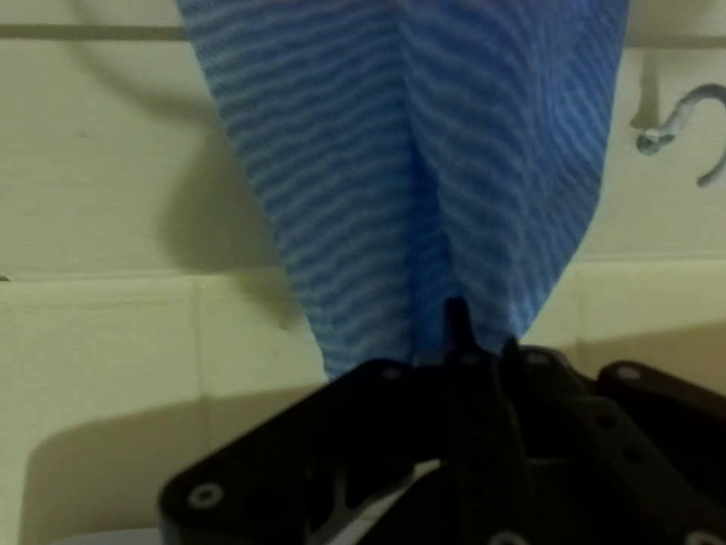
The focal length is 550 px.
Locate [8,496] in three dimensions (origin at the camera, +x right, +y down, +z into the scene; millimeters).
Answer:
(-143, 90, 225)

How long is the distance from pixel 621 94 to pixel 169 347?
22.0 centimetres

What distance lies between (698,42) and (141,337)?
0.936ft

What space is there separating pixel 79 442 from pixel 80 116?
0.13 m

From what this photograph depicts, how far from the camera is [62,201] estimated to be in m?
0.21

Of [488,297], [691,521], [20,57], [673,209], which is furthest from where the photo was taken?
[673,209]

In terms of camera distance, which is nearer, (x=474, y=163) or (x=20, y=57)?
(x=474, y=163)

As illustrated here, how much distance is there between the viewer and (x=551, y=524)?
0.08 meters

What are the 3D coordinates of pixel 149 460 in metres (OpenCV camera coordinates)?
(-0.089, 0.078, 0.232)

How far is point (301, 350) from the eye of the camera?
241 mm

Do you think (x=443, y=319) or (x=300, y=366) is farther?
(x=300, y=366)

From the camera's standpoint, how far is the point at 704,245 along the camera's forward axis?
0.790 ft

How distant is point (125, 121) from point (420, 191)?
12.4 cm

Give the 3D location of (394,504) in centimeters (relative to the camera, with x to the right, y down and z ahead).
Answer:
(0.5, 3.6, 8.7)

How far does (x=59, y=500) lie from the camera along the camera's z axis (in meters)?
0.23

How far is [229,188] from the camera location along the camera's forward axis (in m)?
0.22

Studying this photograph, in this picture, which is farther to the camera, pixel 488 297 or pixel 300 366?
pixel 300 366

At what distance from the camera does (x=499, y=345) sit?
13.7 cm

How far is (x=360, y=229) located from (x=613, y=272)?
0.473ft

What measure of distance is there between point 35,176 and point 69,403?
92 millimetres

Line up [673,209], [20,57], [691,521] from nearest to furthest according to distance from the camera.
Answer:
[691,521] < [20,57] < [673,209]

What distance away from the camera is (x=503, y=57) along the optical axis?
151 mm

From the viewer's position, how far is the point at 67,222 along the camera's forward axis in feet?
0.69
